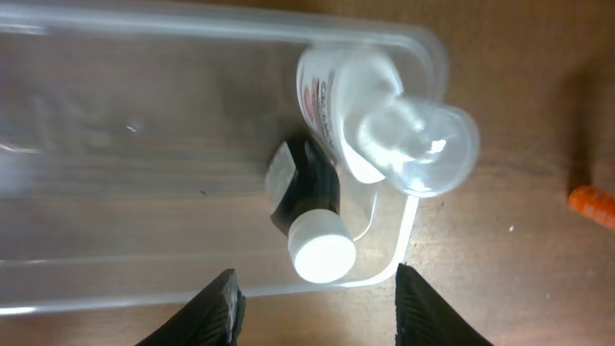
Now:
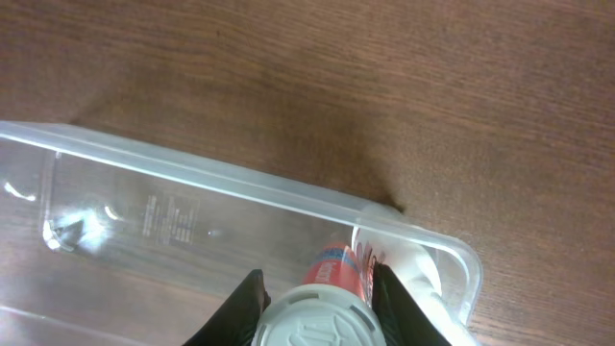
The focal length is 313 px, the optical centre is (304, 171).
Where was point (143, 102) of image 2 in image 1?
out of view
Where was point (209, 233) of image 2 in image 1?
[129, 127]
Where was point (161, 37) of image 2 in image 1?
out of view
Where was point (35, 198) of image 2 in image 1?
out of view
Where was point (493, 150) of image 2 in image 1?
out of view
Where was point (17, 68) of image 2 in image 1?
out of view
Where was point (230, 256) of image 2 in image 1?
[165, 148]
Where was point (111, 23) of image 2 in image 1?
out of view
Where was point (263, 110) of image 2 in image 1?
out of view
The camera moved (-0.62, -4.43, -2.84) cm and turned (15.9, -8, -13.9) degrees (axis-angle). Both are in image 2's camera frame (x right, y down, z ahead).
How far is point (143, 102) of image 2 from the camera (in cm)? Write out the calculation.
Match in image 1: out of view, so can't triangulate
Depth ≈ 24.8 cm
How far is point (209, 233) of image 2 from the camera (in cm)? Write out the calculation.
Match in image 1: (129, 127)
Lens distortion: small
Without the rotation = (129, 127) rotated by (-15.9, 8, 13.9) degrees = (189, 181)
Disparity in y = 181 - 233 = -52 px
Pixels from centre = 181 - 171 = 10 px
Depth = (focal length × move down - pixels from centre × move ahead) / disparity = (313 × (-4.43) - 10 × (-2.84)) / (-52) = (-1386.59 - (-28.4)) / (-52) = -1358.19 / (-52) = 26.1 cm
